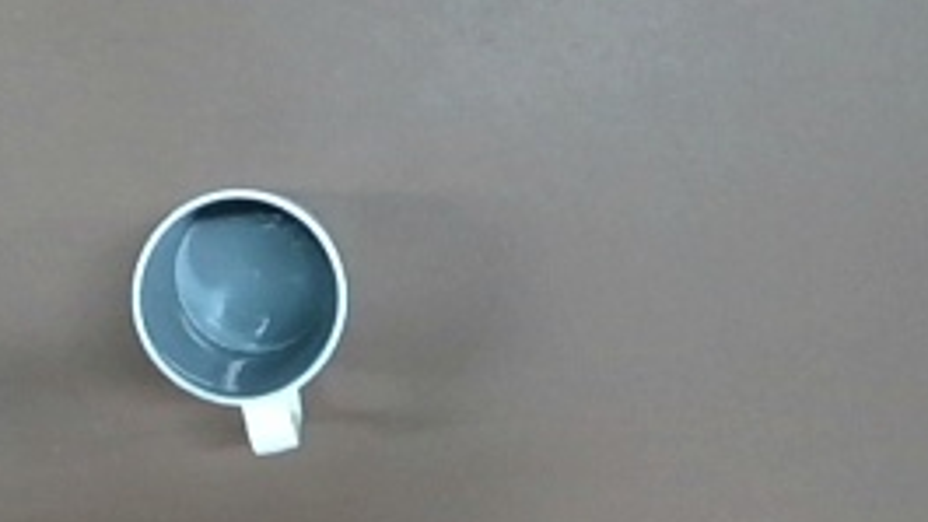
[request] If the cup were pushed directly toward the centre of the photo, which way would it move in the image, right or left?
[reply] right
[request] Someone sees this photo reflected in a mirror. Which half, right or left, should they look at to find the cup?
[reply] right
